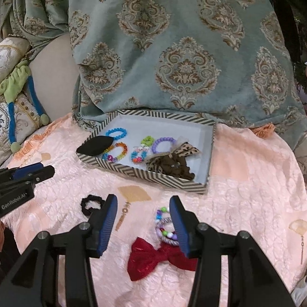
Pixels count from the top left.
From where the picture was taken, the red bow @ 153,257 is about 159mm away.
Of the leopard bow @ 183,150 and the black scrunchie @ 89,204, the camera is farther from the leopard bow.
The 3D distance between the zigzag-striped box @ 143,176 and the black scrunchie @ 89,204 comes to 127mm.
